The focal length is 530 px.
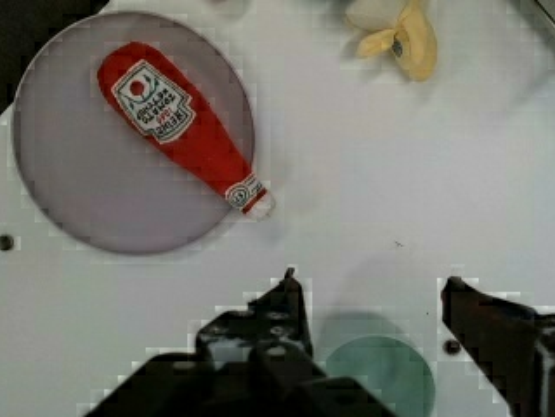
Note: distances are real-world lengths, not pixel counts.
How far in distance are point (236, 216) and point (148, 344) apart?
16.0cm

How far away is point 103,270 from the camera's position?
55.0cm

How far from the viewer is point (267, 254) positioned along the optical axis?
22.00 inches

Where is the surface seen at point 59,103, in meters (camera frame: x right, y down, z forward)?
(-0.210, -0.101, 0.514)

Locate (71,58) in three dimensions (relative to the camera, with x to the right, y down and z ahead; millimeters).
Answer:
(-197, -144, 511)

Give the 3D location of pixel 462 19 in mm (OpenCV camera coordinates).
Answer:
(198, -202, 575)

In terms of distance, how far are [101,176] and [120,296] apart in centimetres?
12.4

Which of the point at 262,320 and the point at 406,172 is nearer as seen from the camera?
the point at 262,320

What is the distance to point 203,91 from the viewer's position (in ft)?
1.774

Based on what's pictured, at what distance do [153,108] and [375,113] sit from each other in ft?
0.759

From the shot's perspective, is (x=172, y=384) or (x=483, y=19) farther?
(x=483, y=19)

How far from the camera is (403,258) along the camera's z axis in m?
0.565

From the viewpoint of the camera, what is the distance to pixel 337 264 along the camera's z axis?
0.562 metres

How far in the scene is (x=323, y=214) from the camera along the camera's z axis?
1.848ft

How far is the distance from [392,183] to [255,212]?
0.492 feet

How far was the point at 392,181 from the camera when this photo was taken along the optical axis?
1.864 ft

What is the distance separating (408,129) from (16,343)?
46.0 cm

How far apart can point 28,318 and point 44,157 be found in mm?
165

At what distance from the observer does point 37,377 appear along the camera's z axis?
542mm

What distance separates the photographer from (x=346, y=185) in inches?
22.27

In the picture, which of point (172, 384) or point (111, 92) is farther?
point (111, 92)
